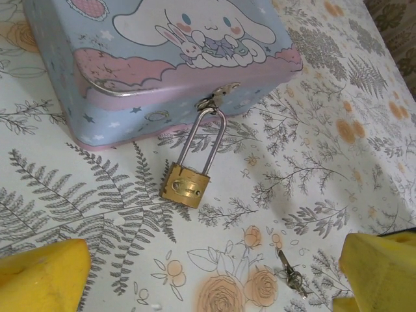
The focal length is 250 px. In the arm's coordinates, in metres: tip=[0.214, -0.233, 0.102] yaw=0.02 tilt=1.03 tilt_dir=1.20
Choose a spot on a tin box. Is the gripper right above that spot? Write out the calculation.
Tin box: at (97, 78)
Where the gripper would land: (142, 263)
Gap right in the image ≈ -0.052 m
Gap up in the image ≈ 0.069 m
Image right, in the arm's axes = (cos(yaw), sin(yaw)) = (cos(0.02), sin(0.02)) = (1.000, 0.020)
Image up, in the arm's axes = (-sin(yaw), cos(yaw)) = (-0.020, 1.000)
Move = gap right × image right + gap up × image up = -0.052 × (1.000, 0.020) + 0.069 × (-0.020, 1.000) = (-0.053, 0.068) m
New position = tip + move = (0.214, -0.233) + (-0.053, 0.068) = (0.161, -0.165) m
Distance to move = √((-0.053)² + 0.068²) = 0.086 m
Lined up (within 0.02 m)? 0.086 ≥ 0.02, so no
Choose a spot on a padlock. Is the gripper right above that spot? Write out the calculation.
Padlock: at (185, 186)
Where the gripper would land: (142, 263)
Gap right in the image ≈ 0.019 m
Gap up in the image ≈ 0.049 m
Image right, in the arm's axes = (cos(yaw), sin(yaw)) = (cos(0.02), sin(0.02)) = (1.000, 0.020)
Image up, in the arm's axes = (-sin(yaw), cos(yaw)) = (-0.020, 1.000)
Move = gap right × image right + gap up × image up = 0.019 × (1.000, 0.020) + 0.049 × (-0.020, 1.000) = (0.018, 0.049) m
New position = tip + move = (0.214, -0.233) + (0.018, 0.049) = (0.232, -0.184) m
Distance to move = √(0.018² + 0.049²) = 0.052 m
Lined up (within 0.02 m)? 0.052 ≥ 0.02, so no
